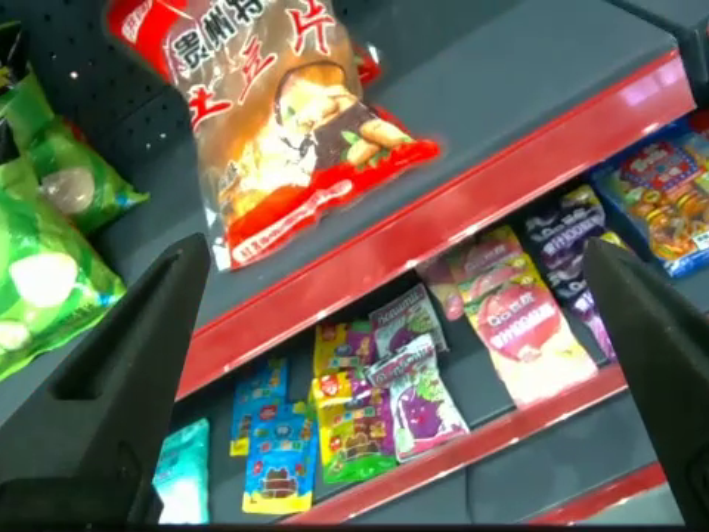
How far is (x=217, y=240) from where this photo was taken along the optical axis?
1.246 ft

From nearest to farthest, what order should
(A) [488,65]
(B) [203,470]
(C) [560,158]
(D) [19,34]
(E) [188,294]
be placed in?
1. (E) [188,294]
2. (C) [560,158]
3. (A) [488,65]
4. (D) [19,34]
5. (B) [203,470]

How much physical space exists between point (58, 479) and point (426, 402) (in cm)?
62.2

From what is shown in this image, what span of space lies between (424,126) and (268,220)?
13.4 centimetres

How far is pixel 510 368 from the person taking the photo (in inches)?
25.03

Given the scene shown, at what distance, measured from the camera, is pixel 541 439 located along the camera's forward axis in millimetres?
927

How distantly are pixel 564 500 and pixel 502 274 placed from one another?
1.550 ft

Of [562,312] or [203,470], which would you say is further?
[203,470]

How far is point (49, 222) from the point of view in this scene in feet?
1.39

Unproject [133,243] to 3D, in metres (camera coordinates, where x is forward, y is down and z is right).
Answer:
(0.484, -0.022, -0.216)

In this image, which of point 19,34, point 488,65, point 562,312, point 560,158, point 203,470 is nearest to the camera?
point 560,158

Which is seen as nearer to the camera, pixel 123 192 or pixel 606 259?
pixel 606 259

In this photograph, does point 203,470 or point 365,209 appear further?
point 203,470

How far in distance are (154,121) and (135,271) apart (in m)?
0.19

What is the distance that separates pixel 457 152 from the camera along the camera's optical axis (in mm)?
327

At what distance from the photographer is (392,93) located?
411mm

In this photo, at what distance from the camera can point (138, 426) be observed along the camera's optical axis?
8.6 cm

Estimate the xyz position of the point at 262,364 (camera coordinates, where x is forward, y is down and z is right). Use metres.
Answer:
(0.846, 0.170, -0.158)

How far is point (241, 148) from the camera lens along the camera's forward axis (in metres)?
0.36

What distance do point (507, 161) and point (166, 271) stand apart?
25.4cm

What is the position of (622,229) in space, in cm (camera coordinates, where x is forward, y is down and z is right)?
(66.7, -4.9, 36.9)

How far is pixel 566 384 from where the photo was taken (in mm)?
603

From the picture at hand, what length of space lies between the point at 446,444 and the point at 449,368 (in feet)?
0.34
